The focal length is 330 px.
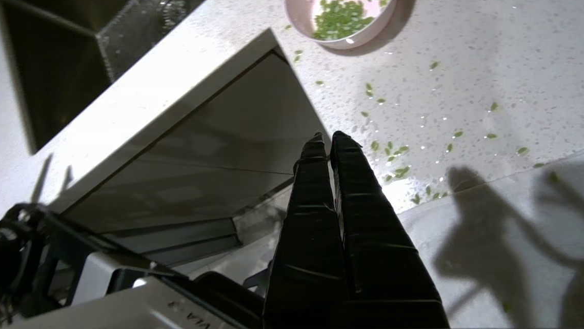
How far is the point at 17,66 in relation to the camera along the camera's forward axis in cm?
66.4

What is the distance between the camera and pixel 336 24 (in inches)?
13.72

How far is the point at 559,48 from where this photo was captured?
25.2 cm

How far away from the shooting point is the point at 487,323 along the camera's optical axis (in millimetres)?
251

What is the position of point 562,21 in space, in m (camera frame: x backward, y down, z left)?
(-0.252, -0.115, -0.218)

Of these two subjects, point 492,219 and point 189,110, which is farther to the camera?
point 189,110

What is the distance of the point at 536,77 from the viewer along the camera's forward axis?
257 millimetres

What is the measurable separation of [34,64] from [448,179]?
814mm

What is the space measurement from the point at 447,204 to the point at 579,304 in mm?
111

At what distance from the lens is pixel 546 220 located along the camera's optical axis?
236mm

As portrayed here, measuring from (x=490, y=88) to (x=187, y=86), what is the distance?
0.35 m

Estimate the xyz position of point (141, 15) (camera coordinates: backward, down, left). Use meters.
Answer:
(-0.818, -0.367, 0.372)

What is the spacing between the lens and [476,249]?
26.0 cm

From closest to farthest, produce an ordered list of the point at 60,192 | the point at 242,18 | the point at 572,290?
the point at 572,290 → the point at 242,18 → the point at 60,192

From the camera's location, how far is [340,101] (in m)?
0.33

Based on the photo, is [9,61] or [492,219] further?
[9,61]

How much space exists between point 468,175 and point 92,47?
0.92 meters

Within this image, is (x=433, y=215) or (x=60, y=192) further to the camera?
(x=60, y=192)

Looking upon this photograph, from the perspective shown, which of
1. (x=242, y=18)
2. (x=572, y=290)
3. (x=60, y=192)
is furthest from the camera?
(x=60, y=192)

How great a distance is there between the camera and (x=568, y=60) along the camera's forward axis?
0.25 metres

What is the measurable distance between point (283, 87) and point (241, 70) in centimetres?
10.4

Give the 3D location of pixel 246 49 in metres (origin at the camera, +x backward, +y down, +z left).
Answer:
(-0.410, -0.143, 0.057)

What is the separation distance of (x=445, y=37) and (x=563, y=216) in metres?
0.18
